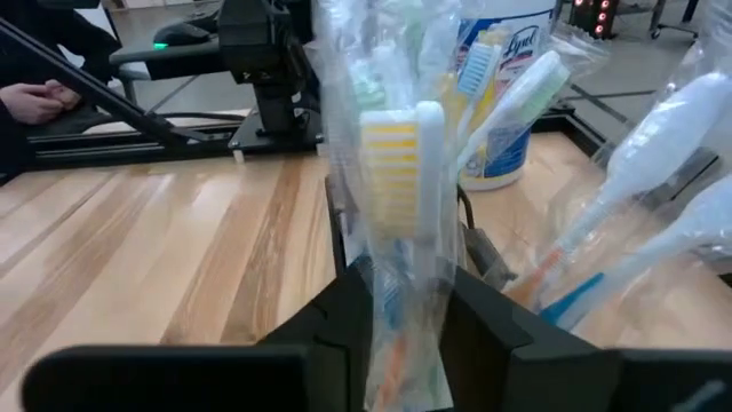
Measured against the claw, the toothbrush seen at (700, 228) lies right.
